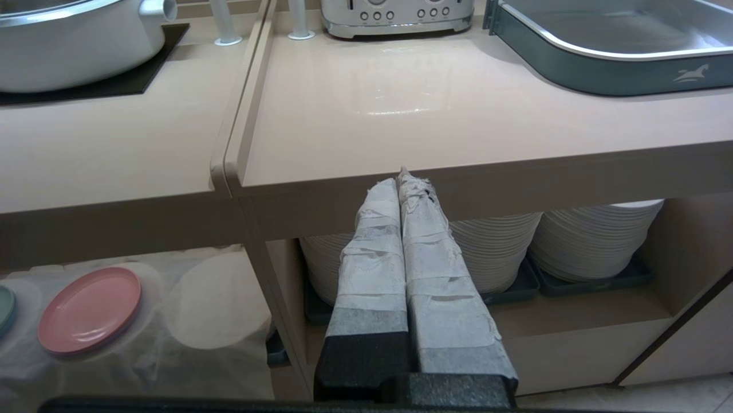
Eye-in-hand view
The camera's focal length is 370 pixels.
From the viewpoint of this photo, pixel (668,326) is 873 mm away.
In camera coordinates, pixel (287,245) has a depth of 679 mm.
Measured from the camera, pixel (610,393) is 1066 mm away.
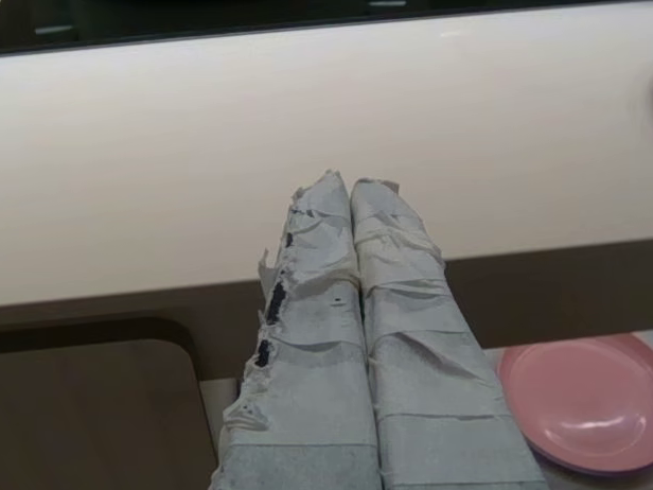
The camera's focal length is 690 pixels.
From the viewpoint of this photo, pixel (613,216) is 401 mm away.
In camera coordinates, pixel (2,249) has a depth of 387 mm.
Measured from the camera, pixel (59,28) is 575 mm away.
